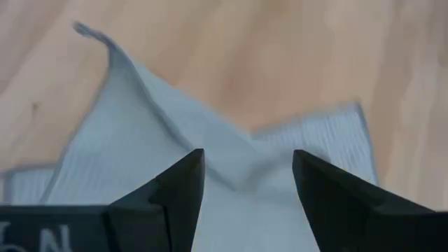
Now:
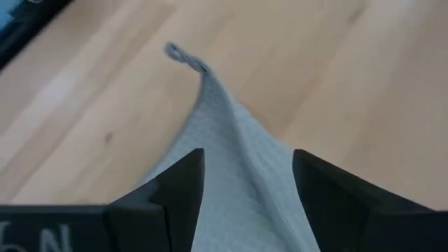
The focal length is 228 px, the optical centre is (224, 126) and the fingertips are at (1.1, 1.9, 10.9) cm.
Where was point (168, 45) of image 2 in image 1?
[76, 23]
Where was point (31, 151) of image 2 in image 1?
out of view
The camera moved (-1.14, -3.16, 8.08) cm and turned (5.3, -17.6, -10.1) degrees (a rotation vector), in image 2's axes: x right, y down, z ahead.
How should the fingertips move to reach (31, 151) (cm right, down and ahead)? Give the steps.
Same point in image 1: out of view, so can't triangulate
Estimated depth: about 18.3 cm
Right of the camera: about -15.7 cm
Down from the camera: about 2.0 cm
Offset = (right, down, depth) - fingertips = (-15.7, 2.0, 18.3) - (1.1, 1.9, 10.9) = (-16.8, 0.1, 7.4) cm
Between the fingers? no
